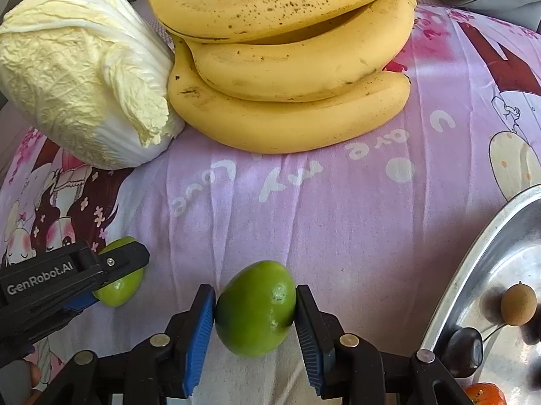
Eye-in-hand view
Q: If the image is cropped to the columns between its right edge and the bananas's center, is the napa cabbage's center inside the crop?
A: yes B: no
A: B
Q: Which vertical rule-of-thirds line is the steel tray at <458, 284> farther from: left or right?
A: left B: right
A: A
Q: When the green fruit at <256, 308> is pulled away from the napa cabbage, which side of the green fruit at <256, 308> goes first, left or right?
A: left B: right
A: B
